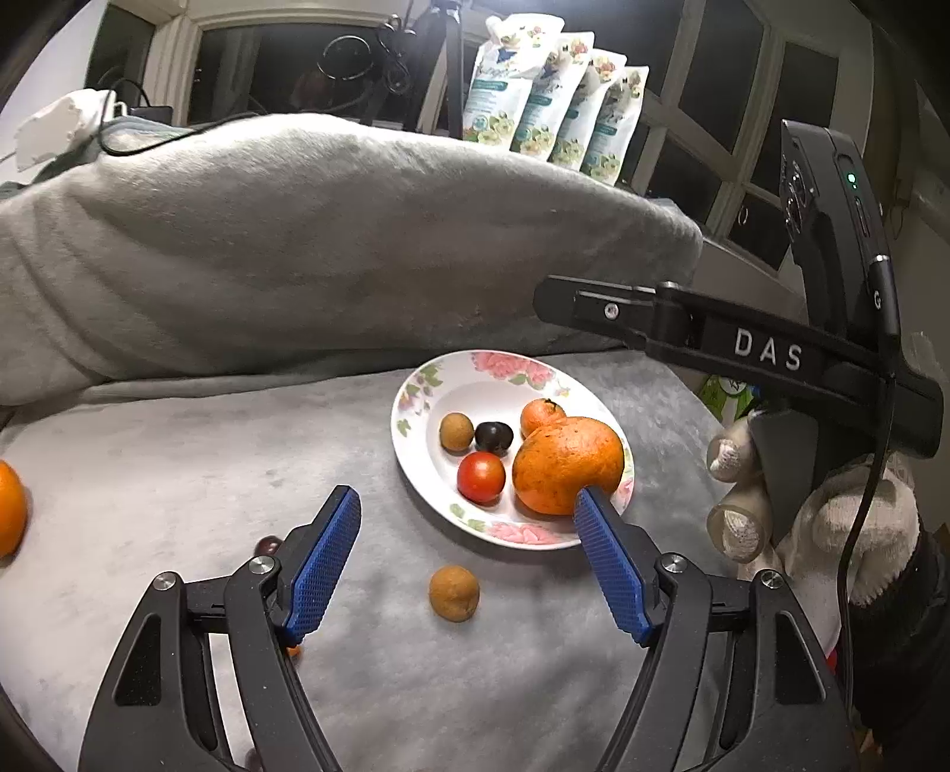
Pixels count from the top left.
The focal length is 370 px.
Seen from the camera, of the small orange fruit at pixel column 539, row 411 and the red tomato at pixel column 480, row 481 the further one is the small orange fruit.
The floral plate at pixel column 480, row 384 appears at a camera distance of 0.301 meters.
In reality, the red tomato at pixel column 480, row 481 is 0.030 meters wide.
